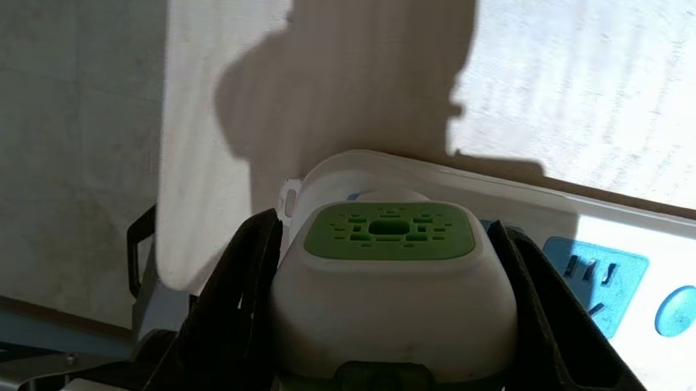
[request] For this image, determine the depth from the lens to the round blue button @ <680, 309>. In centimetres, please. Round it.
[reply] about 19 cm
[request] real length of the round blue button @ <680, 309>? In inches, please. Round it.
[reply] about 1 in
